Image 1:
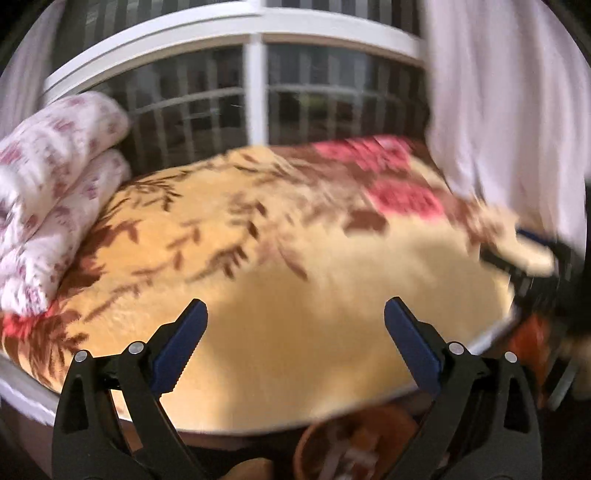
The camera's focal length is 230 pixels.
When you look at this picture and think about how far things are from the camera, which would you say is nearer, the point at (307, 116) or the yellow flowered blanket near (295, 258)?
yellow flowered blanket near (295, 258)
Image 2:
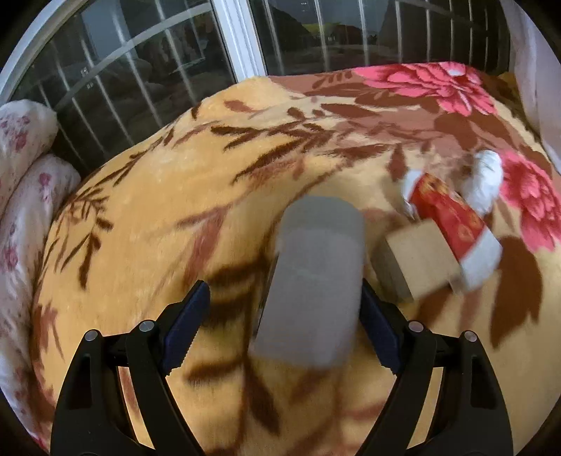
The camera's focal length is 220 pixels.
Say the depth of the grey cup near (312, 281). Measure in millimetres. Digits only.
83
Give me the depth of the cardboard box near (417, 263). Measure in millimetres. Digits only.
91
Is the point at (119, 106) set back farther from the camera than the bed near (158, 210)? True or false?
True
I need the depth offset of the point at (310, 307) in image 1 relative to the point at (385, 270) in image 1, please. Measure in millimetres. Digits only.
-55
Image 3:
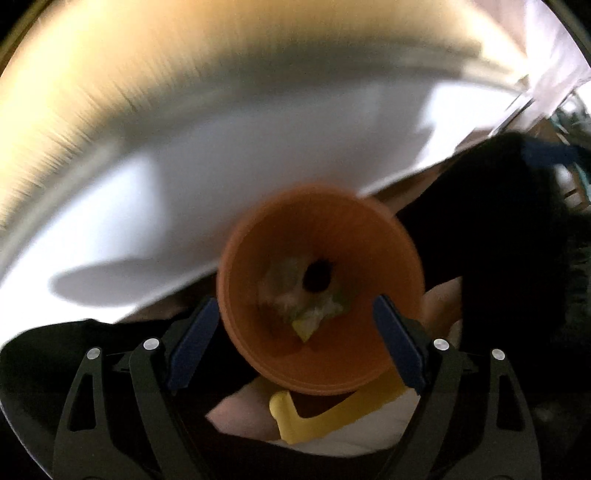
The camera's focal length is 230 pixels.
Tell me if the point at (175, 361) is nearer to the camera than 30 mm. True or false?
False
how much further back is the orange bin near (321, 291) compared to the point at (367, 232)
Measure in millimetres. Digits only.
116
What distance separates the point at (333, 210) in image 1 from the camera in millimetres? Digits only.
442
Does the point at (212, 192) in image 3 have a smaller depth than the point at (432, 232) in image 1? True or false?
True
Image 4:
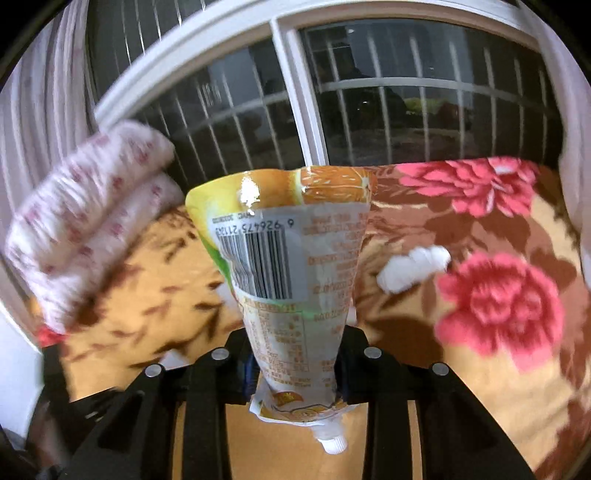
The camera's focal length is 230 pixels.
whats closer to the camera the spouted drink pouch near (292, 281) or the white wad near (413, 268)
spouted drink pouch
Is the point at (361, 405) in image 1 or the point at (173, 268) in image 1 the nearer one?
point at (361, 405) in image 1
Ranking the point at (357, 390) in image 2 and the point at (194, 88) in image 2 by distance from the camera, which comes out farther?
point at (194, 88) in image 2
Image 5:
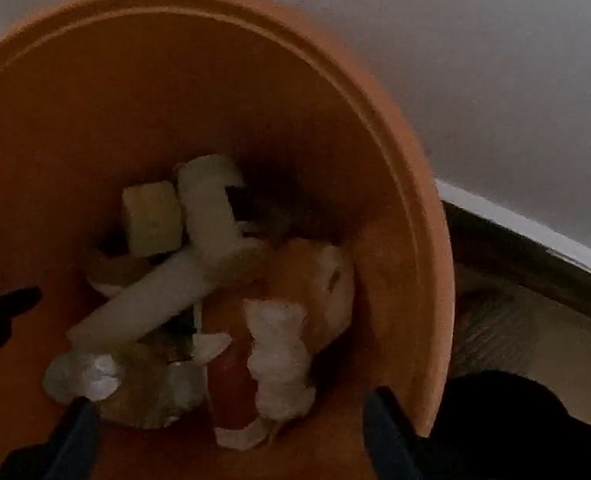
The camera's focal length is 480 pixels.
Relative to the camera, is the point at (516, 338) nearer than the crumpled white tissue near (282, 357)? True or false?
False
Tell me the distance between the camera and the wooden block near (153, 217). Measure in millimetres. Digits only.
290
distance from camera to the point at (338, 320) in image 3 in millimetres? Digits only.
408
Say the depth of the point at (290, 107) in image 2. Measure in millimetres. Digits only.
267
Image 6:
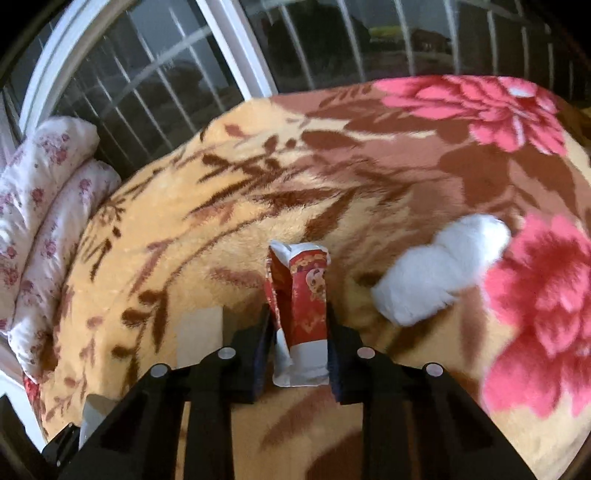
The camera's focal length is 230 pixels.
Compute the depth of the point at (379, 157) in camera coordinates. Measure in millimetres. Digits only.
192
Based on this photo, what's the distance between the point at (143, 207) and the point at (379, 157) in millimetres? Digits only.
336
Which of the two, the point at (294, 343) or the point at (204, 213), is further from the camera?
point at (204, 213)
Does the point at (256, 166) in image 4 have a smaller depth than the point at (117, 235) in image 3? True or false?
False
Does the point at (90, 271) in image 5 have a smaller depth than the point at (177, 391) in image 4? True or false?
False
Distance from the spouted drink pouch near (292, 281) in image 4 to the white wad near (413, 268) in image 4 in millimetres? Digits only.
208
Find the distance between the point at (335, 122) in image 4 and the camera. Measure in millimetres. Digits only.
541
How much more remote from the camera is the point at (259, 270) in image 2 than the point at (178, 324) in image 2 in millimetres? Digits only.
61
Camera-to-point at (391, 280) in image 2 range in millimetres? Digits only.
103
